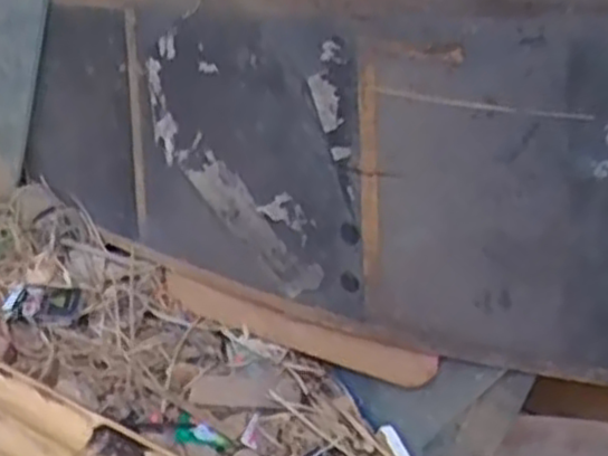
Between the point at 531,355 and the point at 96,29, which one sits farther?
the point at 96,29

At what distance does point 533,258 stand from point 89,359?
1.985 ft

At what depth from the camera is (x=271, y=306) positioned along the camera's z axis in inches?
43.57

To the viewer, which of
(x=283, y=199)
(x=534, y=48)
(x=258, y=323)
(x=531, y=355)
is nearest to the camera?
(x=534, y=48)

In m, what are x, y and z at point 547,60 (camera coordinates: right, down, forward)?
(0.222, -0.153, 0.776)

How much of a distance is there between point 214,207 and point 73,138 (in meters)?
0.365

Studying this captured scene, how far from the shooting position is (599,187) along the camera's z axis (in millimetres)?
811

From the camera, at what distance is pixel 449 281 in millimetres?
930

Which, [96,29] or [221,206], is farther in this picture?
[96,29]

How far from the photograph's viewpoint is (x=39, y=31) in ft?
4.444

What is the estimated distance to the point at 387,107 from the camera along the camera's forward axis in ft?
2.853

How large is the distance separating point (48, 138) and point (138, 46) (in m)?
0.326

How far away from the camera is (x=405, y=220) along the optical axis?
92.2cm

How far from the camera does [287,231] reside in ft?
3.379

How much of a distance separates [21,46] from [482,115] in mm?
877

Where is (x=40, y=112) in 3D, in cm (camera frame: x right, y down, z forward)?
(-44.3, -19.5, 140.2)

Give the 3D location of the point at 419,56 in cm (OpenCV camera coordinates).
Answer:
(11.4, -17.0, 83.5)

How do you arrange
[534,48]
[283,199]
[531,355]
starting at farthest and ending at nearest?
[283,199] → [531,355] → [534,48]

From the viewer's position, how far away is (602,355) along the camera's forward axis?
0.887 metres

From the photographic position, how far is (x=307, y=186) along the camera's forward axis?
98.0cm

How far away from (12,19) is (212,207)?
553mm

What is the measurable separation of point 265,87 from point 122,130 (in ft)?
1.158

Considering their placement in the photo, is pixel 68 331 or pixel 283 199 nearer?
pixel 283 199
